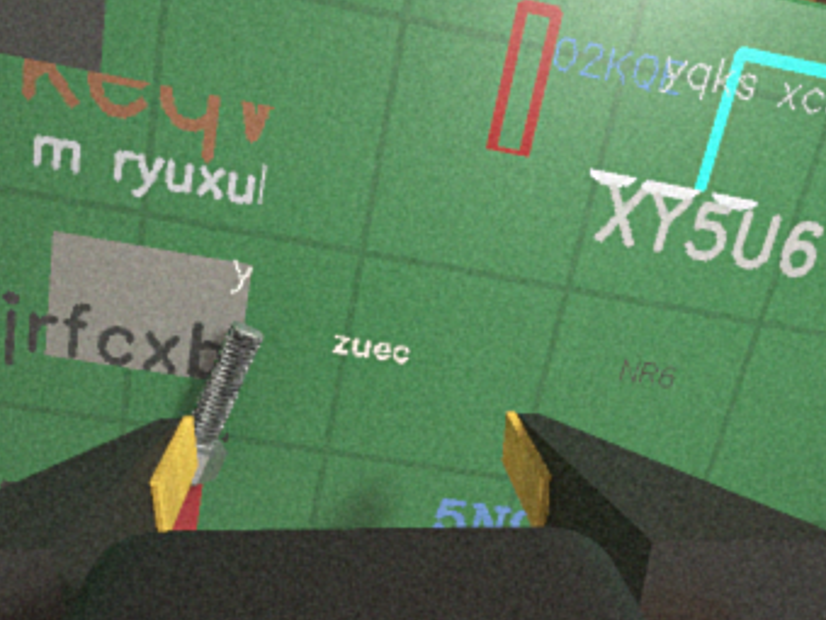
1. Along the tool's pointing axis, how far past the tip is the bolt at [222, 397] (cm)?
around 2.3 cm
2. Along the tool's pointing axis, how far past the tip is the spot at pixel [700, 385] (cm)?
around 4.2 cm
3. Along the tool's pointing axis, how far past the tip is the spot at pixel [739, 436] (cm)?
around 4.0 cm
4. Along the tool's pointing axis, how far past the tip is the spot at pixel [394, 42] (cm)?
around 4.8 cm
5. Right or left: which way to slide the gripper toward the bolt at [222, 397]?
left
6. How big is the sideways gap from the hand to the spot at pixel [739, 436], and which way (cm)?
right: 12.1 cm
